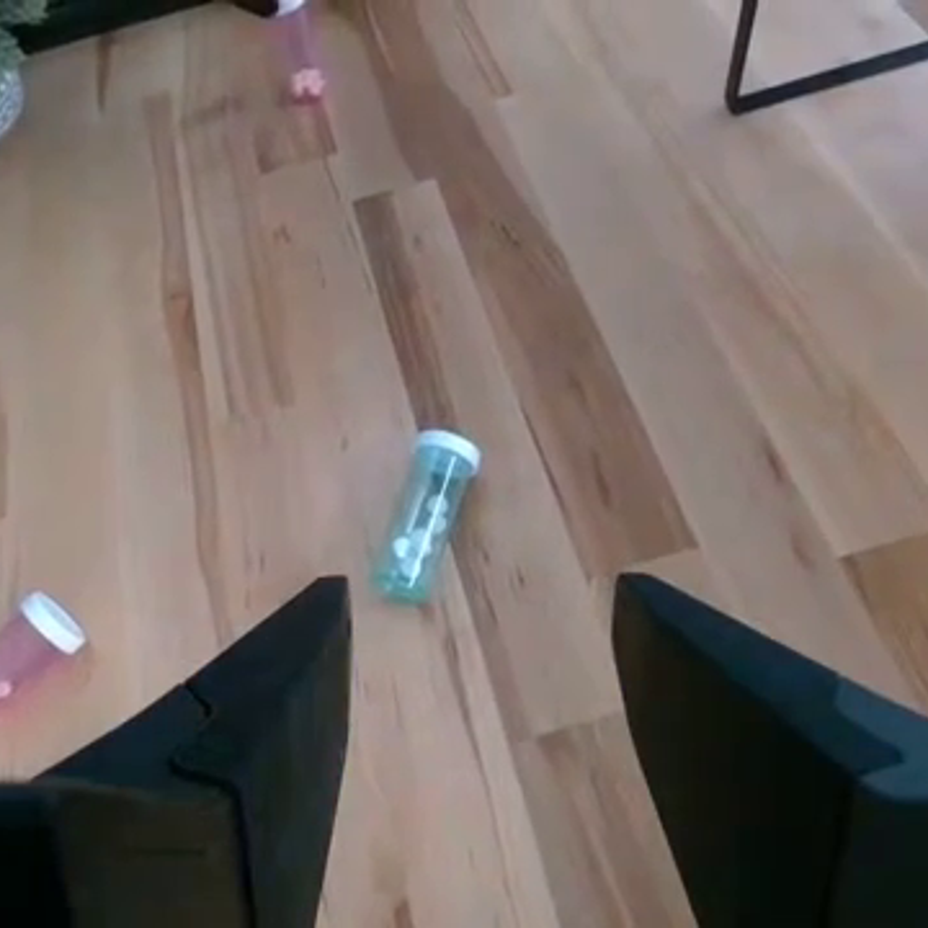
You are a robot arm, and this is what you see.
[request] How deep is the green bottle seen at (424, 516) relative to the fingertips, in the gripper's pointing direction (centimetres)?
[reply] 19.5 centimetres.
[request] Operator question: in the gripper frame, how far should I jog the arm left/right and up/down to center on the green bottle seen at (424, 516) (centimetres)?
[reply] 0.7 centimetres to the left / 7.5 centimetres down.
